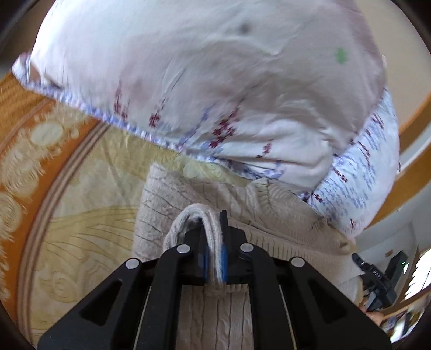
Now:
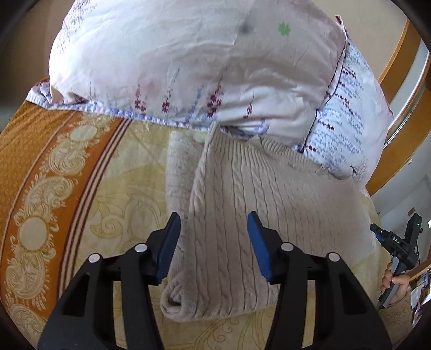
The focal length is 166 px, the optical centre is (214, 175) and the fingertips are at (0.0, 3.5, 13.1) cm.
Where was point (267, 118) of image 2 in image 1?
[284, 162]
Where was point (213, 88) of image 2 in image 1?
[228, 110]
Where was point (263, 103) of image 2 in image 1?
[285, 143]
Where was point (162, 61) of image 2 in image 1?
[161, 52]
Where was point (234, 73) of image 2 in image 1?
[263, 95]
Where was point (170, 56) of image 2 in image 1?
[175, 47]
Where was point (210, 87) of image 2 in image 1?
[224, 108]
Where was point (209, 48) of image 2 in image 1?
[239, 50]
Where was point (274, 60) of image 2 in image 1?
[318, 93]
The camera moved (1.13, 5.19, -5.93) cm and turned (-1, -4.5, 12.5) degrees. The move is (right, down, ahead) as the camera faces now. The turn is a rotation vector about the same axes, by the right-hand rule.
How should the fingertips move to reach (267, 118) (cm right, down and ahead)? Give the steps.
In image 1: (284, 162)
Lens distortion: small
Corrected for the turn = (284, 162) rotated by (1, 4.5, -12.5) degrees = (295, 142)
Parallax in x = 295 − 267 = 28 px
Pixels from centre = 295 − 214 = 81 px
Depth = (focal length × move right − pixels from centre × move ahead) ÷ parallax = (166 × 1.13 − 81 × (-5.93)) ÷ 28 = (187.58 − (-480.33)) ÷ 28 = 667.91 ÷ 28 = 23.9 cm
Right of the camera ≈ 8.3 cm
Down from the camera ≈ -9.0 cm
From the fingertips = (right, down, depth) − fingertips = (8.3, -9.0, 23.9) − (0.0, 3.5, 13.1) = (8.3, -12.5, 10.8) cm
Is that point where the fingertips would close? no
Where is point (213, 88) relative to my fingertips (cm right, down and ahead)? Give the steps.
In image 1: (228, 110)
Lens distortion: too large to triangulate
Depth by eye ≈ 19.6 cm
Right of the camera ≈ -0.1 cm
Down from the camera ≈ -11.5 cm
From the fingertips = (right, down, depth) − fingertips = (-0.1, -11.5, 19.6) − (0.0, 3.5, 13.1) = (-0.1, -15.0, 6.5) cm
Is that point where the fingertips would close? no
